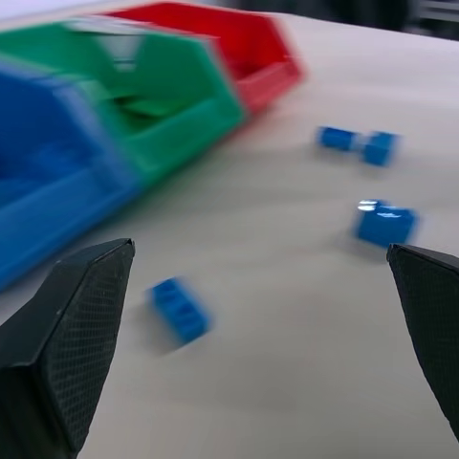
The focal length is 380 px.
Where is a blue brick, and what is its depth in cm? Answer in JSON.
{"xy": [182, 311], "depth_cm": 17.5}
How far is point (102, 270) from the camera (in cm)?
7.9
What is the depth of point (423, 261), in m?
0.086
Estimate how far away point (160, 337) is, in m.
0.173
